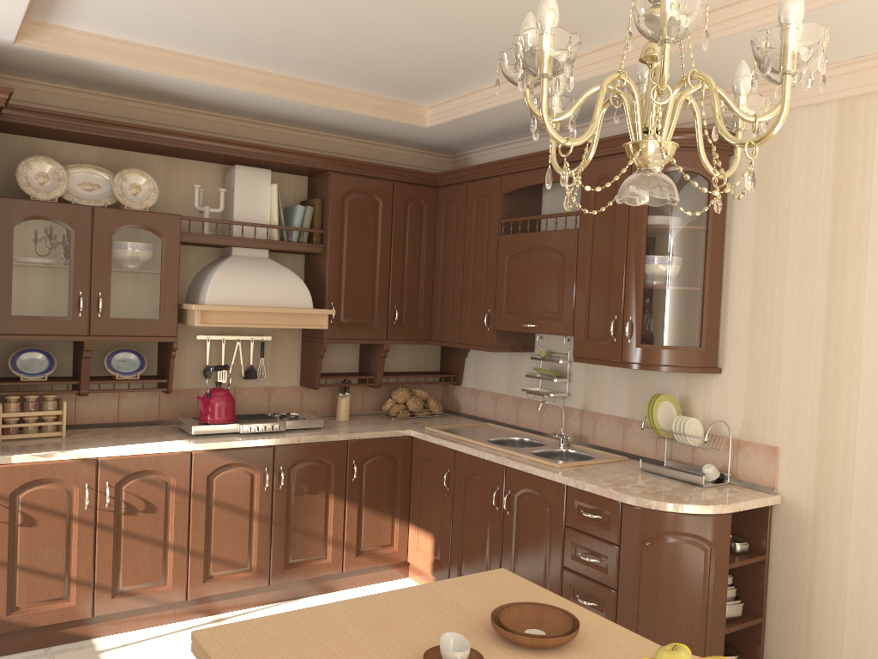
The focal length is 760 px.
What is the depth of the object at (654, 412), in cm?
337.2
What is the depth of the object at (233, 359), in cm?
420.2
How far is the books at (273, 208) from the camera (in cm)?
417.3
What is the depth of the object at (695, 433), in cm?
323.7
